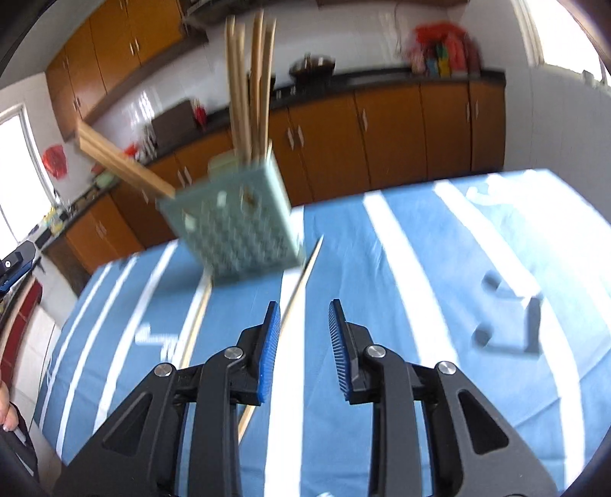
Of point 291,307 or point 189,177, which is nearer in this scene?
point 291,307

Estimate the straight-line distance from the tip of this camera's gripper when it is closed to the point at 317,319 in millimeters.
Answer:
113

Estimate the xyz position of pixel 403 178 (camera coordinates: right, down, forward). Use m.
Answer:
(0.654, -0.462, 1.426)

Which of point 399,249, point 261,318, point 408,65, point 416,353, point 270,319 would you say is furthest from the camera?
point 408,65

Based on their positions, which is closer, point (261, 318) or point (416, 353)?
point (416, 353)

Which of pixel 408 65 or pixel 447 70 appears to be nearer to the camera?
pixel 447 70

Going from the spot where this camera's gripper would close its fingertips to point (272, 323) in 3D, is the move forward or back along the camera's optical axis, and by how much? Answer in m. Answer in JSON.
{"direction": "back", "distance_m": 0.031}

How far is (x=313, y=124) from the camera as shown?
121.3 centimetres

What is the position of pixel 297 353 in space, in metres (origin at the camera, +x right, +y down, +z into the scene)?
(-0.008, 0.100, 0.210)

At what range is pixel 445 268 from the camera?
23.7cm

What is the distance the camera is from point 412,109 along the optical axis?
3.686 feet

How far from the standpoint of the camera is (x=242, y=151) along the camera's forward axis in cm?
18.7

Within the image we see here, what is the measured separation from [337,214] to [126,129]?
243.0 centimetres

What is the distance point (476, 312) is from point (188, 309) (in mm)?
352

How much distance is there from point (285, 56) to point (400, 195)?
1.708m

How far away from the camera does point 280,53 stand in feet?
4.369

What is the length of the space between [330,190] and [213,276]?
129.6 cm

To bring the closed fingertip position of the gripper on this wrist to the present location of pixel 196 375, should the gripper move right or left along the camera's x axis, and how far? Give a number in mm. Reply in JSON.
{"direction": "left", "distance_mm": 39}

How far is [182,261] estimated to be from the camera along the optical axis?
0.389 metres

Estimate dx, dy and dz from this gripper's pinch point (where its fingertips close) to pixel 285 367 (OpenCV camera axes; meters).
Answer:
(-0.020, 0.075, 0.072)

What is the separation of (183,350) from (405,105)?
4.901ft

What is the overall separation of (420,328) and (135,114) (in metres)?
2.528

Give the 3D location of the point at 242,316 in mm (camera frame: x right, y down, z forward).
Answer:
(-74, 80, 264)

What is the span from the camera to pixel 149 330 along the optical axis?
10.88 inches

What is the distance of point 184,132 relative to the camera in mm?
1612

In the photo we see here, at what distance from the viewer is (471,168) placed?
1.332 metres

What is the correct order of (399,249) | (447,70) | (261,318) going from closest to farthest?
(261,318) < (399,249) < (447,70)
